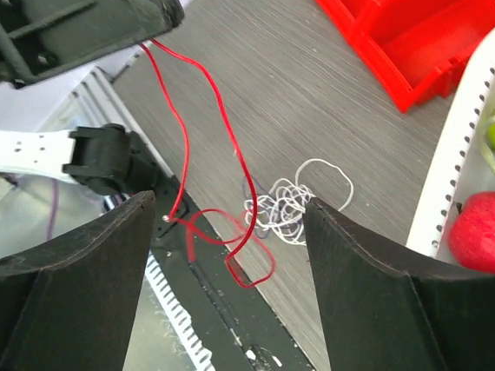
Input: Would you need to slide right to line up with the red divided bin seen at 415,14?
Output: yes
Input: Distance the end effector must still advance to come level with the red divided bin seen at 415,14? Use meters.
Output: about 0.331 m
